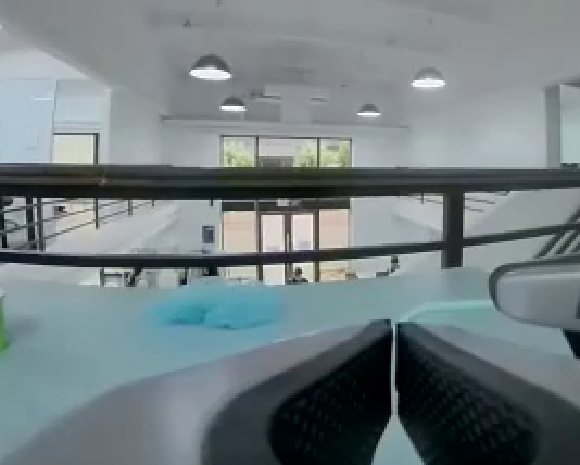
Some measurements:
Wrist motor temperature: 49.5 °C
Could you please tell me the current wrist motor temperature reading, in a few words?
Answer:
It is 49.5 °C.
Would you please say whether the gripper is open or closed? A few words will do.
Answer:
Almost fully closed.
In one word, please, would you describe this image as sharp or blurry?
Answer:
Blurry
Give me the direct distance from the point at 246,144 to the point at 465,88. (Unit: metres) Roughly is fine.
Answer:
~4.9 m.
Measure the straight-line distance from the black railing at 242,181 to the point at 135,27. (Unit: metres) Roughly is fine.
Answer:
~5.8 m.
Which lies at a shorter distance from the camera: the point at 405,146 or the black railing at 242,181?
Answer:
The black railing at 242,181.
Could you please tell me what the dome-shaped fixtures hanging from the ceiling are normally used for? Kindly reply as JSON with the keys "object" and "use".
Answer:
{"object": "pendant lamp", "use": "lighting a room"}
Say whether the point at 465,88 is located less than 10 m from the camera that shot this.
Answer:
Yep.
